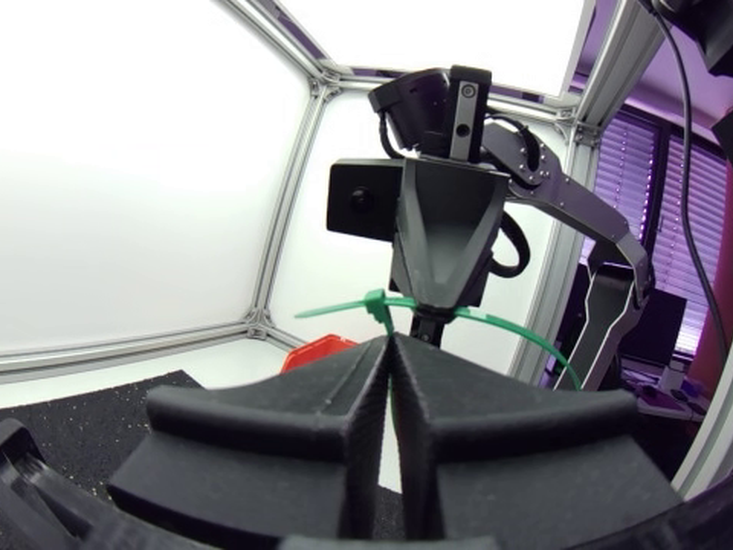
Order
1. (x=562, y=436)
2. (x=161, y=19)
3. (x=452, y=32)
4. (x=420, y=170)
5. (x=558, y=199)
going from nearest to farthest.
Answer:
(x=562, y=436)
(x=420, y=170)
(x=558, y=199)
(x=161, y=19)
(x=452, y=32)

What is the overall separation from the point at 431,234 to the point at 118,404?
559 millimetres

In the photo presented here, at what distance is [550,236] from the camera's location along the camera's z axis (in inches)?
27.67

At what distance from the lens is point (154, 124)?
51.6 centimetres

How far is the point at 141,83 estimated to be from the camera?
0.448 meters

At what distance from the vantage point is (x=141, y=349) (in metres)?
0.591

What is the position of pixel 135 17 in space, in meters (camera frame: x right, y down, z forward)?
(-0.410, -0.422, 0.365)

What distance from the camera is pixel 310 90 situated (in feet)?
2.957

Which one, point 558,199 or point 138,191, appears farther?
point 138,191

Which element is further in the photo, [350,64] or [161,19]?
[350,64]

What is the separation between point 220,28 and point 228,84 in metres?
0.134

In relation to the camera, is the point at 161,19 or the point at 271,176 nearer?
the point at 161,19

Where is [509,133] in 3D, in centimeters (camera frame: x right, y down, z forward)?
(11.1, -10.9, 23.7)

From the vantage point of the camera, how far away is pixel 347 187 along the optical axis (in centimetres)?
19.8

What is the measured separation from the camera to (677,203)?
179.3cm

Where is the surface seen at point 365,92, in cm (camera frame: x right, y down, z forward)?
(-0.8, -51.1, 87.8)

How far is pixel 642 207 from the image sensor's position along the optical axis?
1961mm

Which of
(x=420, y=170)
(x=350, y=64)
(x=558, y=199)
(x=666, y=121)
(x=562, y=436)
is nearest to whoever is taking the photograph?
(x=562, y=436)

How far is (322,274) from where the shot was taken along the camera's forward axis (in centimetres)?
93.0

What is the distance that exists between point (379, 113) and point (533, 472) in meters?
0.237

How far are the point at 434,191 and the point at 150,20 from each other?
2.072ft

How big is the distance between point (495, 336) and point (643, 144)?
2.435 metres

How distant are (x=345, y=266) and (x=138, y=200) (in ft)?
1.762
